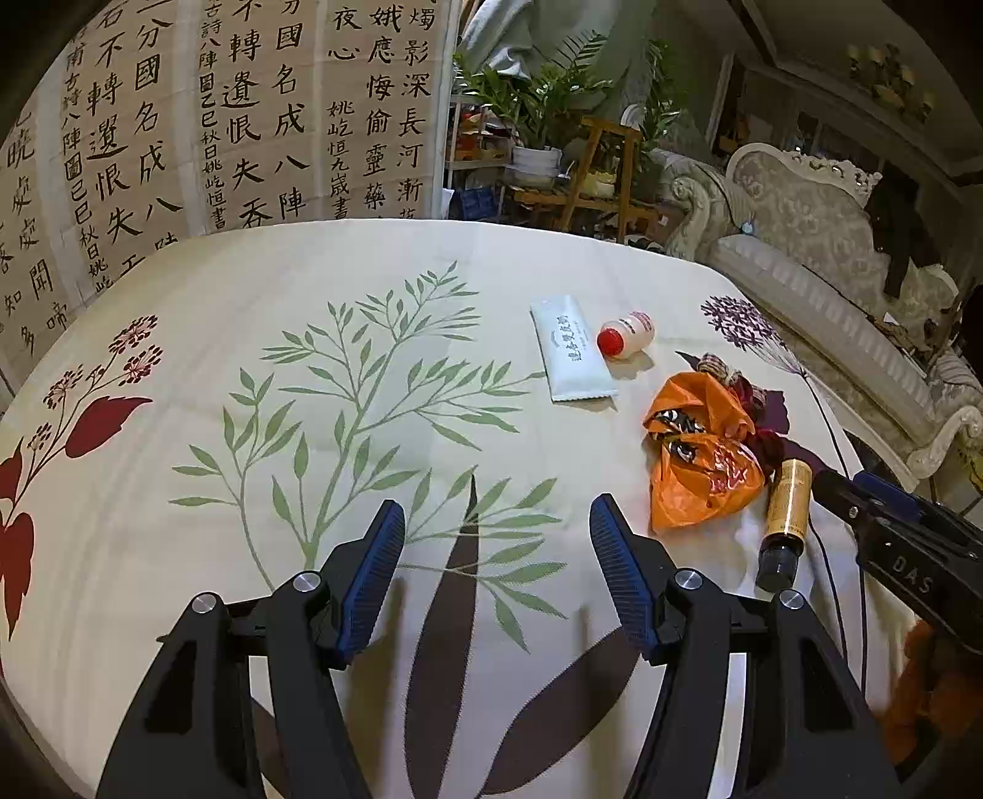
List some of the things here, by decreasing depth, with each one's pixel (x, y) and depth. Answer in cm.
white plant pot: [528, 167]; 98.5 cm
green potted plant: [544, 112]; 90.1 cm
wooden stool: [631, 136]; 89.0 cm
small bottle with red cap: [619, 338]; 21.8 cm
white plastic packet: [576, 369]; 20.8 cm
orange plastic bag: [723, 476]; 13.4 cm
amber bottle with black cap: [783, 544]; 12.9 cm

